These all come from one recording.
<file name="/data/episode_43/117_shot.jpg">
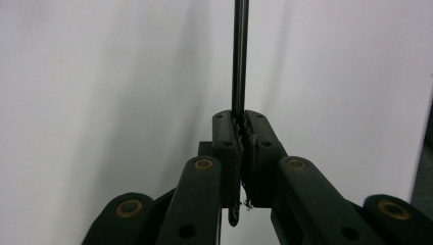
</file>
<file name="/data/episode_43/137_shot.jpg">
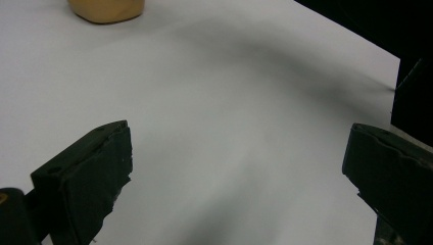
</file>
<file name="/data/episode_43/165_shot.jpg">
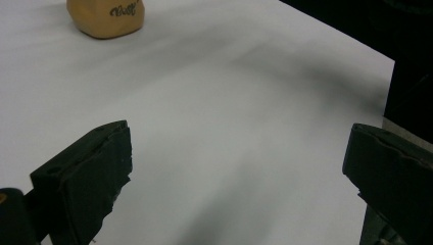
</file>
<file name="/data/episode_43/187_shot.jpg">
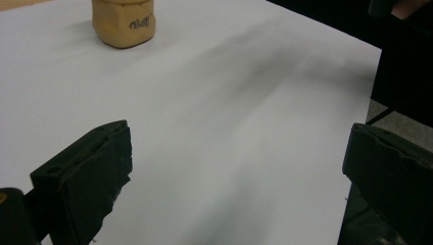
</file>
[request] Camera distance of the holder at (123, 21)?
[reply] Around 275 millimetres.
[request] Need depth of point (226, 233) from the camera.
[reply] Around 167 millimetres.
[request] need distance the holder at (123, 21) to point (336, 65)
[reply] Around 343 millimetres.
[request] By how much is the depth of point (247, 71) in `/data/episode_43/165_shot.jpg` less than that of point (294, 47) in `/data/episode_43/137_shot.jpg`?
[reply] 42 millimetres.
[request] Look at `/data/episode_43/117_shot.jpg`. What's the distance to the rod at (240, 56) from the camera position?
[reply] Around 98 millimetres.
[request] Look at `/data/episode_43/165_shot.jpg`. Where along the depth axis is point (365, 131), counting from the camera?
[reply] Around 77 millimetres.
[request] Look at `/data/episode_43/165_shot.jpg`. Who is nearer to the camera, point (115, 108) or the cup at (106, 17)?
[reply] Point (115, 108).
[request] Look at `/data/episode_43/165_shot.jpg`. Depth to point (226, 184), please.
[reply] Around 175 millimetres.
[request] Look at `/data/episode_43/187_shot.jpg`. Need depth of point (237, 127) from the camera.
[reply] Around 243 millimetres.
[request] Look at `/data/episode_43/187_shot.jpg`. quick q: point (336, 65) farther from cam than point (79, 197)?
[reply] Yes.
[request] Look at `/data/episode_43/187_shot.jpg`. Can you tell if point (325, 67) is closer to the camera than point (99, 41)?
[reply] No.
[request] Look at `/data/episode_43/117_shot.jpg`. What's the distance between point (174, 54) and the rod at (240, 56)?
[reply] Around 77 millimetres.
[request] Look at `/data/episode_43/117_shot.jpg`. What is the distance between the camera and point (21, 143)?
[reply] Around 160 millimetres.
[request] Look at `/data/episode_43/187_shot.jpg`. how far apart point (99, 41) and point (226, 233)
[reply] Around 296 millimetres.
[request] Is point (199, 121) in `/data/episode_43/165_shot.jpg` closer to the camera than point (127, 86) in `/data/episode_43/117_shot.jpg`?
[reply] No.
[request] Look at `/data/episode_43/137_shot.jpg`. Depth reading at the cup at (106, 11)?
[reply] Around 228 millimetres.
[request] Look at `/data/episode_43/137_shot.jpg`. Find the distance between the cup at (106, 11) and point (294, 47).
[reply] Around 248 millimetres.
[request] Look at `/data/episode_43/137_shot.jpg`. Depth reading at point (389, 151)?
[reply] Around 67 millimetres.
